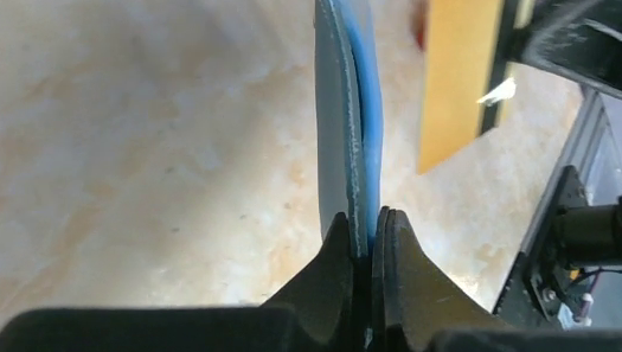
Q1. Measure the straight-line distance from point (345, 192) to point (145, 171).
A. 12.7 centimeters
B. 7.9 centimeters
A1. A. 12.7 centimeters

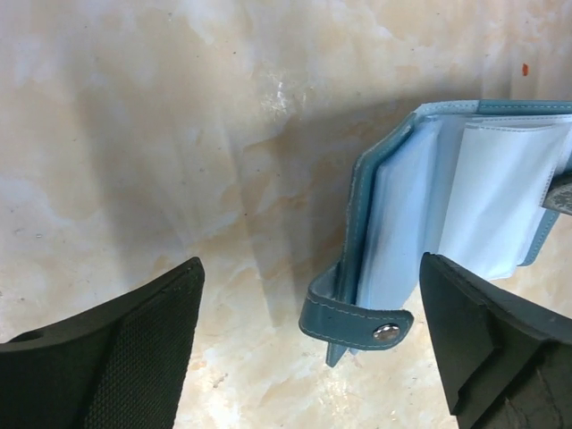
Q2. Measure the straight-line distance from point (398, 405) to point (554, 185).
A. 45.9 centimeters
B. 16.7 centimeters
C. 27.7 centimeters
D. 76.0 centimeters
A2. B. 16.7 centimeters

